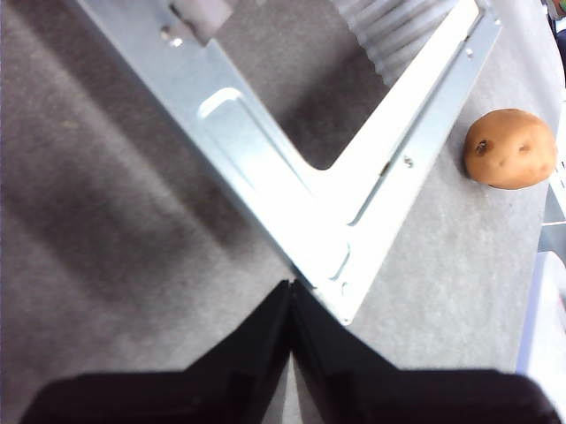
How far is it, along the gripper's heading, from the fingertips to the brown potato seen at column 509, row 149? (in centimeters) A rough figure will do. Roughly 19 centimeters.
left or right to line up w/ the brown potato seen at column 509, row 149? Right.
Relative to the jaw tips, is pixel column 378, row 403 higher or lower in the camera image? Lower.
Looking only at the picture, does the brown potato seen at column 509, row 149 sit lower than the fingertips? No.
